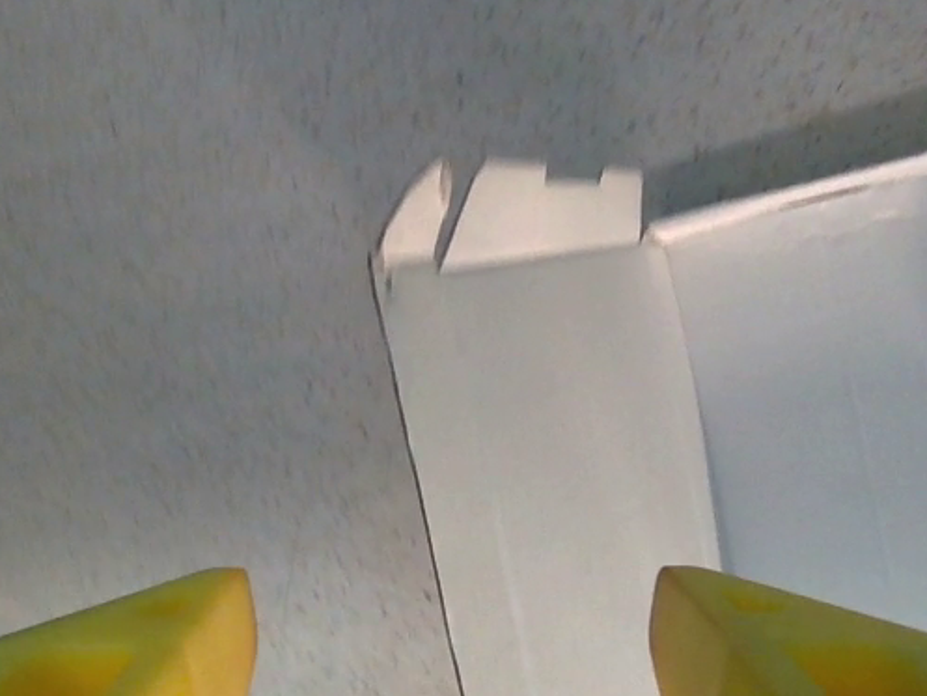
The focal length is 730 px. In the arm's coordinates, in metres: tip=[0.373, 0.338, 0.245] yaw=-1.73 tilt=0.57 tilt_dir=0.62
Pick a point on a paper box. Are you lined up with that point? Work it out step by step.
Paper box: at (776, 387)
Spot straight below the gripper: (673, 386)
Offset right in the picture ~ 0.037 m
Offset up in the picture ~ 0.000 m
Picture right, in the arm's axes = (cos(yaw), sin(yaw)) = (cos(-1.73), sin(-1.73)) = (-0.159, -0.987)
Picture up, in the arm's axes = (-sin(yaw), cos(yaw)) = (0.987, -0.159)
Move = offset right * picture right + offset up * picture up = 0.037 * (-0.159, -0.987) + 0.000 * (0.987, -0.159) = (-0.006, -0.037) m
Goal = tip + move = (0.373, 0.338) + (-0.006, -0.037) = (0.367, 0.301) m
Length of the move = sqrt((-0.006)**2 + (-0.037)**2) = 0.037 m
Lined up (within 0.02 m)? 0.037 >= 0.02, so no
